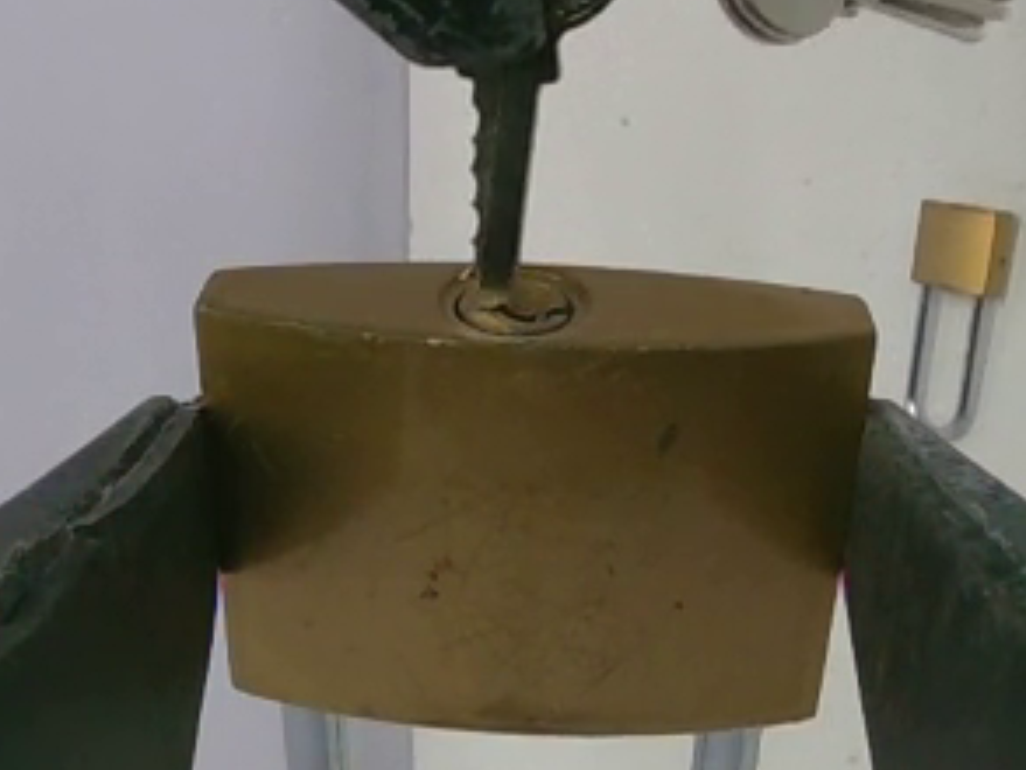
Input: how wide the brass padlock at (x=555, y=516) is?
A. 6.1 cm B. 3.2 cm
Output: A. 6.1 cm
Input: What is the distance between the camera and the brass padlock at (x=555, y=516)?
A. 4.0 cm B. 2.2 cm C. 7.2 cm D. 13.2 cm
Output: D. 13.2 cm
